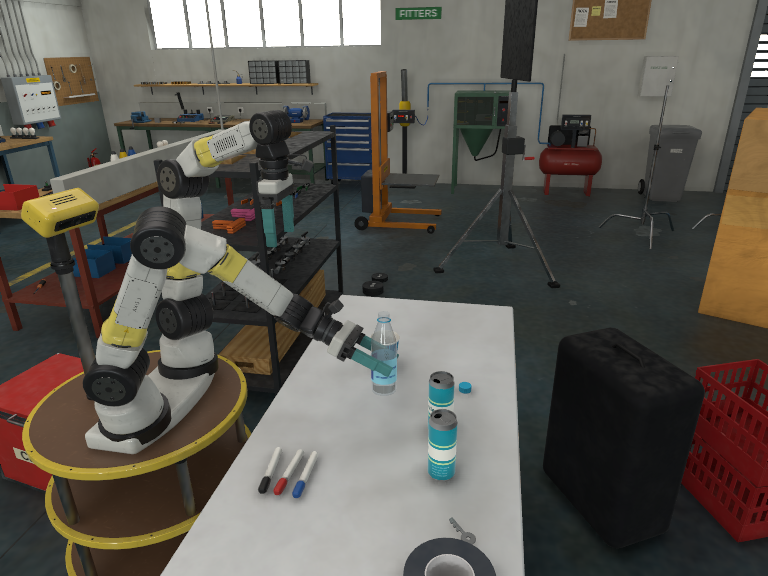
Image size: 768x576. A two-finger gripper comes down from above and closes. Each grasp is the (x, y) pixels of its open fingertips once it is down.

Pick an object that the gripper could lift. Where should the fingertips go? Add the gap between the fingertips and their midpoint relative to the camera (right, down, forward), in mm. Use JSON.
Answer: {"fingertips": [[424, 428], [461, 430]], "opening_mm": 75, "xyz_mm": [120, 288, 1111]}

